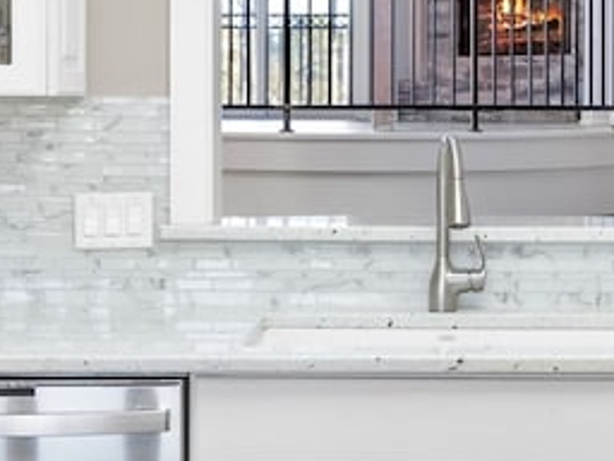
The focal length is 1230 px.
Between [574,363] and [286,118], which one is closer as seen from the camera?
[574,363]

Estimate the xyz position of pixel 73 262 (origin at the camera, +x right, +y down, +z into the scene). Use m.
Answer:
(-0.52, 0.07, 2.85)

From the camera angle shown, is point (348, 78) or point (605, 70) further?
point (348, 78)

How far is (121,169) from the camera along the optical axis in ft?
9.31

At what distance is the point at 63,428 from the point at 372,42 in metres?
5.34

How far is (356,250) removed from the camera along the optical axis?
2808 millimetres

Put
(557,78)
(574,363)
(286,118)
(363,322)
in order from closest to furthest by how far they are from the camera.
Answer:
(574,363) < (363,322) < (286,118) < (557,78)

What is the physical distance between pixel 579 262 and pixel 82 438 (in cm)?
116

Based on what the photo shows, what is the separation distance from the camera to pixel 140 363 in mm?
2271

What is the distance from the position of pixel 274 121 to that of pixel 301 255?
397 cm

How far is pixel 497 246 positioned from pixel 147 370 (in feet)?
2.94

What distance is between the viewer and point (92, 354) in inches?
90.6

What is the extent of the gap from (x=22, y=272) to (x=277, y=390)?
85 cm

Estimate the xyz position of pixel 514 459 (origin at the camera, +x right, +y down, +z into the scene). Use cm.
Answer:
(38, 42, 225)

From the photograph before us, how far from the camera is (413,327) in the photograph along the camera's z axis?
8.84 feet

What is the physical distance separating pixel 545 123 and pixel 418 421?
4.54 m

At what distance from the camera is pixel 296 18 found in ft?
24.0

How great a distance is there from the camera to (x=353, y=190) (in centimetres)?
496

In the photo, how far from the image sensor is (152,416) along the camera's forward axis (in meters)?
2.27

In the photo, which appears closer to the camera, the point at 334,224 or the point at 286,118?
the point at 334,224

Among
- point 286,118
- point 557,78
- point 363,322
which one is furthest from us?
point 557,78

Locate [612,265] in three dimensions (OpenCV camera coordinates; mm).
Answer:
(689, 79, 2750)

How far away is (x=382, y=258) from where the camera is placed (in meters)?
2.80
